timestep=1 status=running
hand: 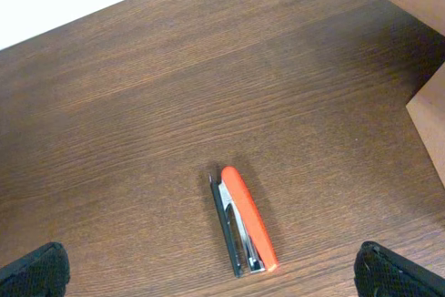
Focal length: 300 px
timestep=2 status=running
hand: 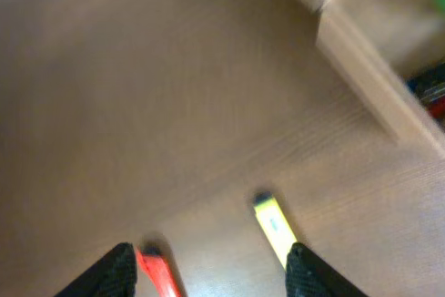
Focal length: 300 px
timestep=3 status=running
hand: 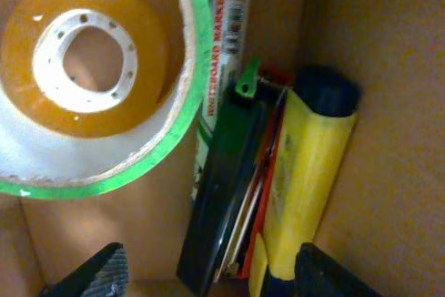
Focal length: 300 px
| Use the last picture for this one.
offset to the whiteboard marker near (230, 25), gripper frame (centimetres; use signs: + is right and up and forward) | (1, 7, 4) |
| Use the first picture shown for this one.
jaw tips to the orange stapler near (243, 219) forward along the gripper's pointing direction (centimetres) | 15 |
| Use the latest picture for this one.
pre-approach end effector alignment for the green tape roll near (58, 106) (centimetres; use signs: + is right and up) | (-6, 4) |
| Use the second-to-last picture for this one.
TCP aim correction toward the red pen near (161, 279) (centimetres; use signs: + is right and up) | (-7, -24) |
